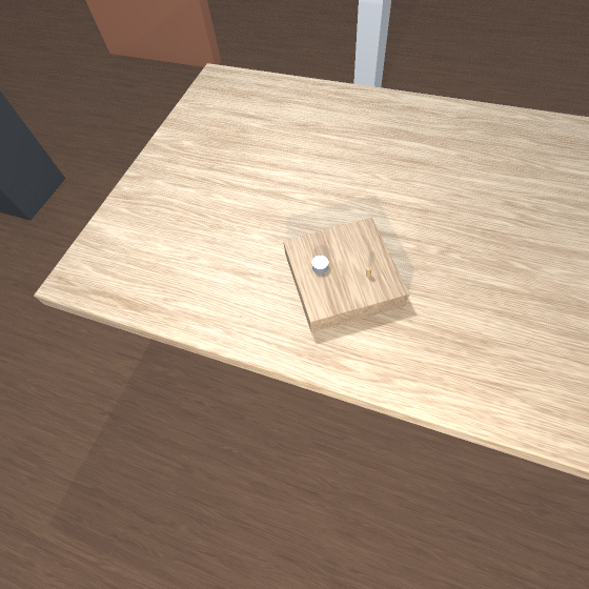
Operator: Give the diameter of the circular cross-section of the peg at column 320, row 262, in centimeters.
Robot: 2.1
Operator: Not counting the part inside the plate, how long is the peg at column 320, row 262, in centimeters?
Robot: 1.2
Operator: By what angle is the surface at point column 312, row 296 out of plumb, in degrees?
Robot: 90
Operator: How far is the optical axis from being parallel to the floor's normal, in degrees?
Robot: 30
